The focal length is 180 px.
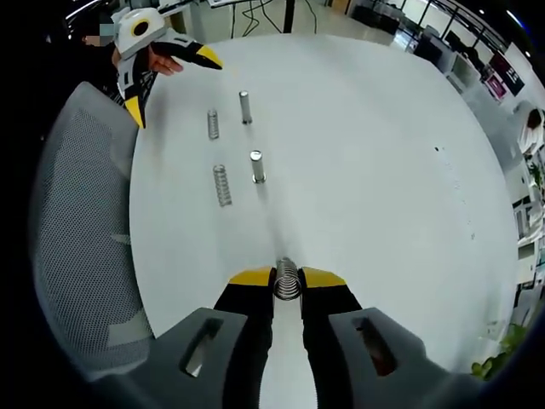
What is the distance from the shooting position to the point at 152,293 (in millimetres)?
165

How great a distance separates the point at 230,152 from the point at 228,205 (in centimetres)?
8.2

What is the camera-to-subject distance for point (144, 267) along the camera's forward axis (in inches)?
6.94

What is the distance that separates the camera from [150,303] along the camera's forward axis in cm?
15.8

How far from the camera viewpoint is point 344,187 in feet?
0.785

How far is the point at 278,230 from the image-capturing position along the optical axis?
211 millimetres

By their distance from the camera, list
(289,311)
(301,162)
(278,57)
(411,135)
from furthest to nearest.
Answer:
1. (278,57)
2. (411,135)
3. (301,162)
4. (289,311)

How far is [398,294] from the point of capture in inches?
7.27

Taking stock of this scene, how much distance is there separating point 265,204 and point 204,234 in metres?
0.083

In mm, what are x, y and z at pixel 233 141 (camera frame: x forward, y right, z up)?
(255, -69, 85)

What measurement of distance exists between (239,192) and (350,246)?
155 mm

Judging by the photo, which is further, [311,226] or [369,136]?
[369,136]

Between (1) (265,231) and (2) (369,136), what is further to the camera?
(2) (369,136)

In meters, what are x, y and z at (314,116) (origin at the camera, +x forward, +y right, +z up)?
(0.287, 0.060, 0.141)

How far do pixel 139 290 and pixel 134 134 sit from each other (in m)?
0.287

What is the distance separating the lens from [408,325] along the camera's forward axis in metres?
0.164

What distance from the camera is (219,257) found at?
193mm
